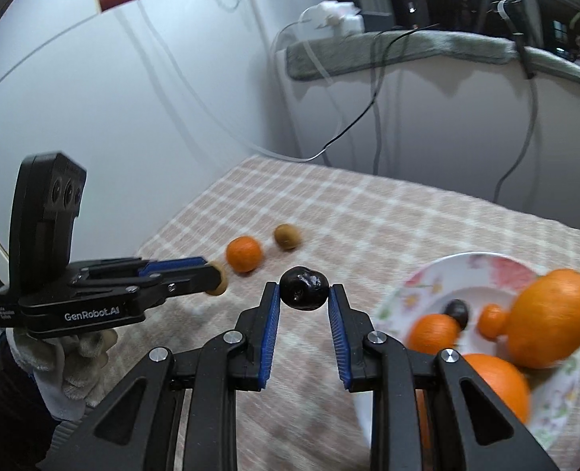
Could you tell me how far apart the flowered plate at (438, 279) and point (244, 394) really are?
6.9 inches
Report the depth value at the flowered plate at (438, 279).
6.3 inches
In the actual world, point (321, 219) is how far from the dark plum at (304, 292)?
7.0 inches
How much more distant from the viewpoint is point (283, 141) than point (117, 236)?
9.0 inches
